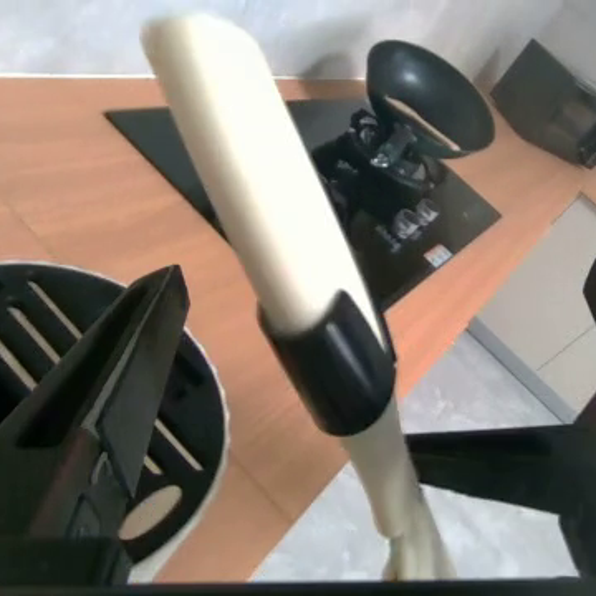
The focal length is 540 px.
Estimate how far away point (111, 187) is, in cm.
56.3
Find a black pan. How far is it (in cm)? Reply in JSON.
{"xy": [411, 76], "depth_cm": 103.7}
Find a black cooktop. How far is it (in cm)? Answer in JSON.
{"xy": [396, 259], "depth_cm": 78.2}
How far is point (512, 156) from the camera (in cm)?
146.9
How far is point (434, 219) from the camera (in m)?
0.924
